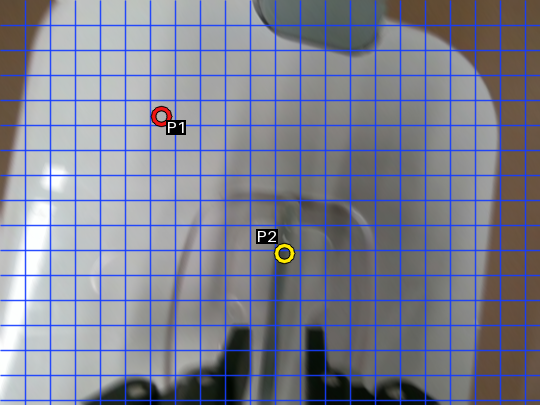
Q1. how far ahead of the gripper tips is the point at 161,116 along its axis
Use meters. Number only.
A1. 0.048

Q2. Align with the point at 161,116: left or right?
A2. left

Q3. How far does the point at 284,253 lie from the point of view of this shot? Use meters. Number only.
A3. 0.199

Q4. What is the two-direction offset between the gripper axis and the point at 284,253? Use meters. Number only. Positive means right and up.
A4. +0.001, +0.035

